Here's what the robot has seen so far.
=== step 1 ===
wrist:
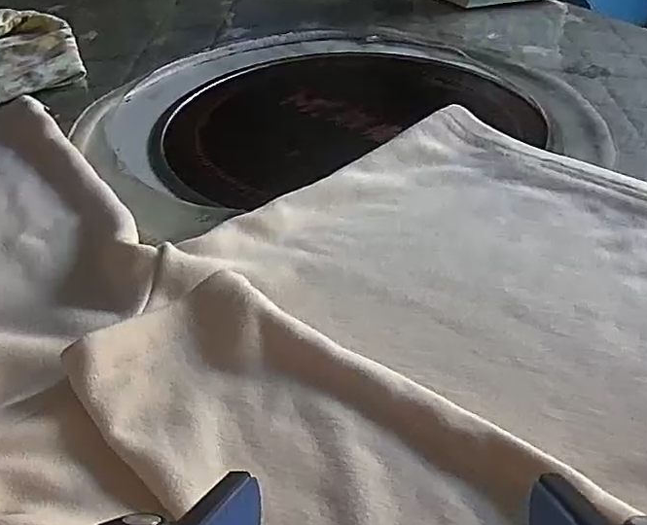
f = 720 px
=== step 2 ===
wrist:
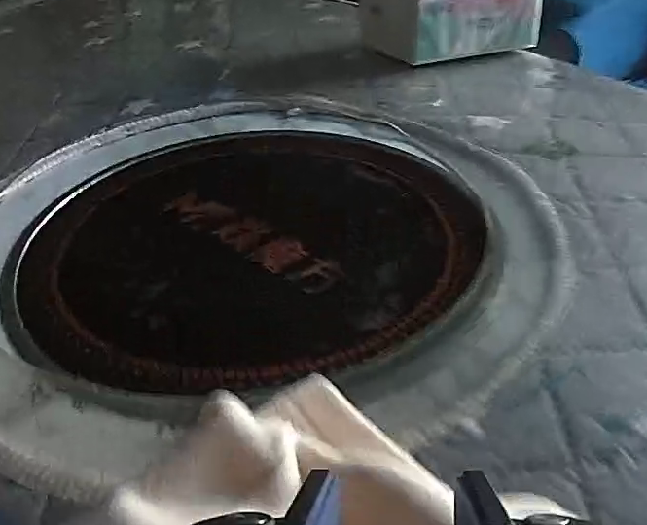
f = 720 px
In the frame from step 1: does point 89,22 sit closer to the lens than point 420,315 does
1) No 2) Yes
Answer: 1
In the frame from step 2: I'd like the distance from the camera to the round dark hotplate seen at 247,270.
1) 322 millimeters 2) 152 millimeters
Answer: 1
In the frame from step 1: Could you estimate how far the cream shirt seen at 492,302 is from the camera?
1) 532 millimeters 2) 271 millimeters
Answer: 2
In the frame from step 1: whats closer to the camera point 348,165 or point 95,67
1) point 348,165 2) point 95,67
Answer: 1
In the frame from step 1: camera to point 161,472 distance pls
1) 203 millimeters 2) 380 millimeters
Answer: 1
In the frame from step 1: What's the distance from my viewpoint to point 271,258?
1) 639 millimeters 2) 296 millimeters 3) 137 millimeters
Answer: 2
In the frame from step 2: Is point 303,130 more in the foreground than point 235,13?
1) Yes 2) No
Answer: 1
